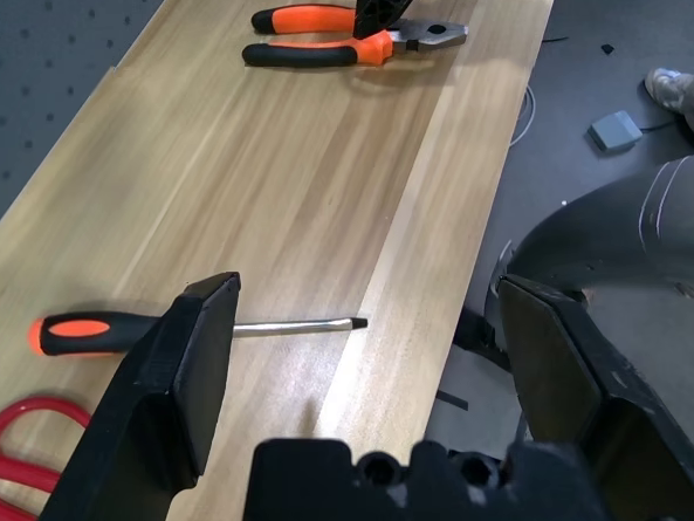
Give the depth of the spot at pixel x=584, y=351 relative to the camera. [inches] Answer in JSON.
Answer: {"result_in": 3.4}
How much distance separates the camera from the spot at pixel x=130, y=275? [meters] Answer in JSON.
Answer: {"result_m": 0.272}
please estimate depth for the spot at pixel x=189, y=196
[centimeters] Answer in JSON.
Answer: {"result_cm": 29.1}
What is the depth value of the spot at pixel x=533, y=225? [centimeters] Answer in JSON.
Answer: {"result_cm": 93.9}
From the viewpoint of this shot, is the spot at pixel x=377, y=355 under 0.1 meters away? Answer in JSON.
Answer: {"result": false}
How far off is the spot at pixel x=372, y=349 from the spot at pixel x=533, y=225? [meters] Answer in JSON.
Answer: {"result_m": 0.788}
